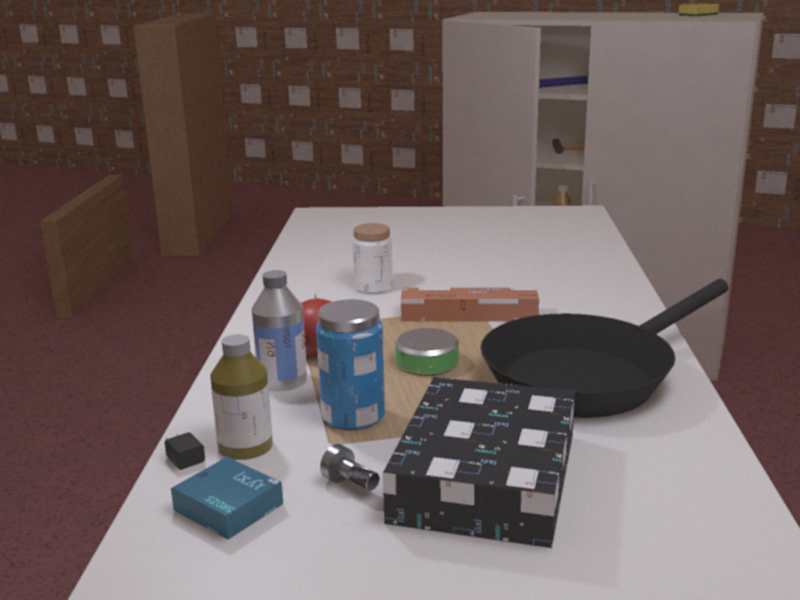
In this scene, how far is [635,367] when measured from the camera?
1.173 meters

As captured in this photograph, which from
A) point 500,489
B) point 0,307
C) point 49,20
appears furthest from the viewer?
point 49,20

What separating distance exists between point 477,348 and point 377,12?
137.24 inches

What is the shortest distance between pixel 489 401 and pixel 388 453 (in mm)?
126

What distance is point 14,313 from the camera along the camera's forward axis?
10.698 feet

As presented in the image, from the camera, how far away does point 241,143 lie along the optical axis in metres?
4.950

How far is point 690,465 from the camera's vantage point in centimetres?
95.8

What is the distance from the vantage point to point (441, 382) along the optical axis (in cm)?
102.1

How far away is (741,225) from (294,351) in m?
3.424

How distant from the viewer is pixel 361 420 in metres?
1.033

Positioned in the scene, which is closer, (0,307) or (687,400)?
(687,400)

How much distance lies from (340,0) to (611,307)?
3470mm

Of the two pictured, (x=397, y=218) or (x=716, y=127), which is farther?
(x=716, y=127)

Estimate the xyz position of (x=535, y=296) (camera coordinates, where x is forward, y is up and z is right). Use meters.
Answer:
(1.327, 0.005, 0.199)

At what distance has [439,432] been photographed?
916 mm

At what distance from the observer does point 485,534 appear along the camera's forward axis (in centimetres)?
84.3

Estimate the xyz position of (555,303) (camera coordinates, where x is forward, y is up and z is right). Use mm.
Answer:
(1400, -5, 241)
